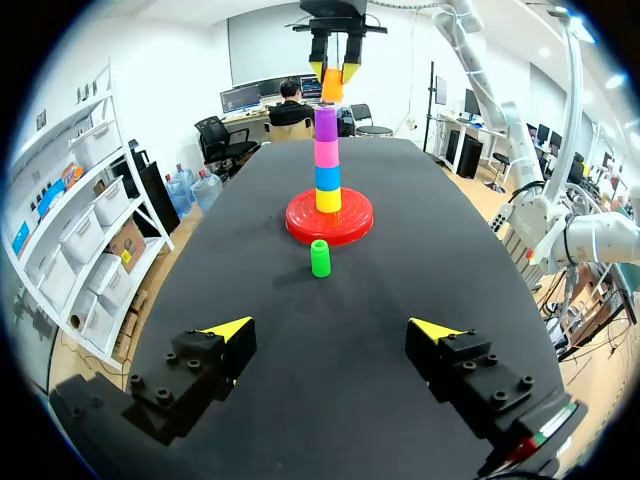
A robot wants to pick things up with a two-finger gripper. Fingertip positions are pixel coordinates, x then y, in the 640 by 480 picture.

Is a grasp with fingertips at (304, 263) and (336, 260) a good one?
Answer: Yes

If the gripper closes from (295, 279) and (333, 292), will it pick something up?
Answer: No

